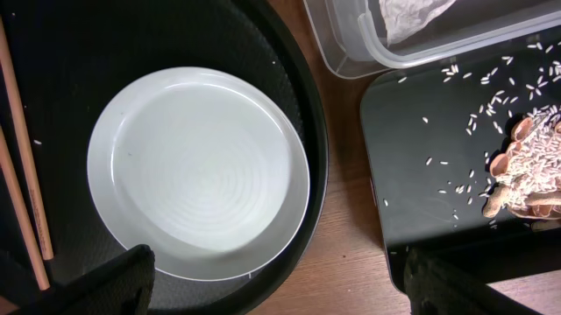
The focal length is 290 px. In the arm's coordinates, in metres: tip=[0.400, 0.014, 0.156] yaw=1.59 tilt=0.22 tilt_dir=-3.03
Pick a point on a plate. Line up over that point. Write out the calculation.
Plate: pixel (199, 175)
Going straight down, the gripper lands at: (282, 159)
Error right in the image ≈ -0.074 m
Error up in the image ≈ -0.016 m
Image right, in the arm's axes = (cos(yaw), sin(yaw)) = (cos(1.59), sin(1.59)) = (-0.019, 1.000)
Image up, in the arm's axes = (-sin(yaw), cos(yaw)) = (-1.000, -0.019)
Move = error right × image right + error up × image up = -0.074 × (-0.019, 1.000) + (-0.016) × (-1.000, -0.019) = (0.017, -0.074) m
Target = tip + move = (0.400, 0.014) + (0.017, -0.074) = (0.417, -0.060) m
Distance to move = √(0.017² + (-0.074)²) = 0.076 m
Already lined up (within 0.02 m)? 0.076 ≥ 0.02, so no
